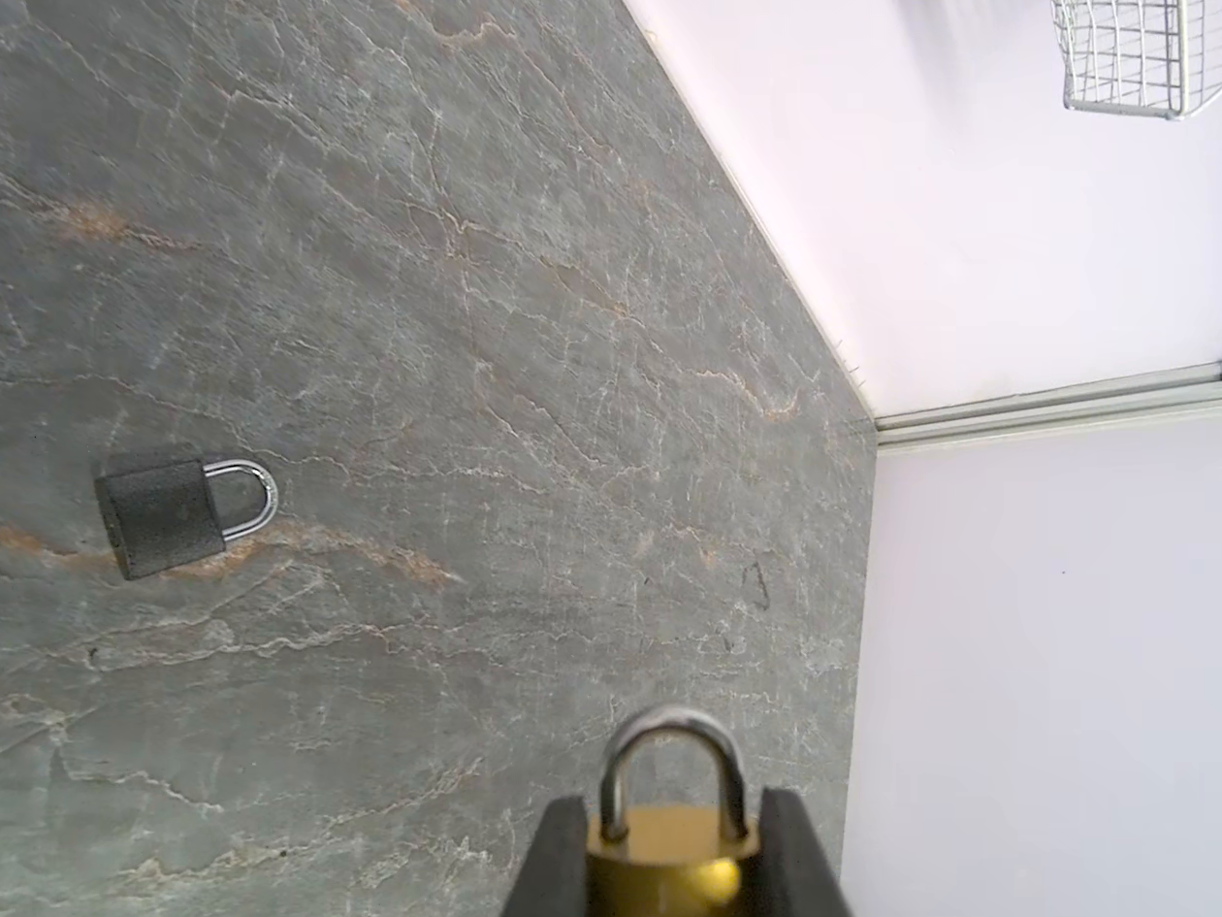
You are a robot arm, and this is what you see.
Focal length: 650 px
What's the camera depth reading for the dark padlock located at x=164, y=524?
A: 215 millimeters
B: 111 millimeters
A
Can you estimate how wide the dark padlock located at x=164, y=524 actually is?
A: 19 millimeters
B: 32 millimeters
B
